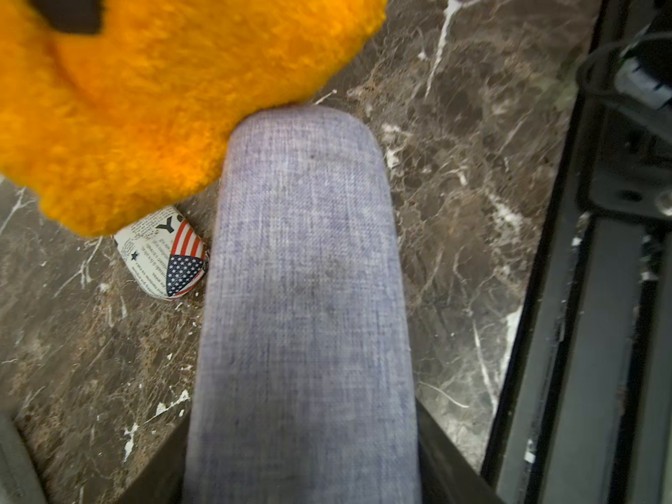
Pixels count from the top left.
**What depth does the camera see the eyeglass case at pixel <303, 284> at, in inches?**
3.0 inches

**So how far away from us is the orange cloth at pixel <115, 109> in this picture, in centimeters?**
7.6 centimeters

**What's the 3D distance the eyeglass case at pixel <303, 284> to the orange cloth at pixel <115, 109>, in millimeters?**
73 millimeters

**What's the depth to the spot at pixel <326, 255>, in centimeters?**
8.2 centimeters

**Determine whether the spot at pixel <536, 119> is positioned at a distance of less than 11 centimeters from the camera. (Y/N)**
N

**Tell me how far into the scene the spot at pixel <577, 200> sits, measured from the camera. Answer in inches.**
7.7 inches

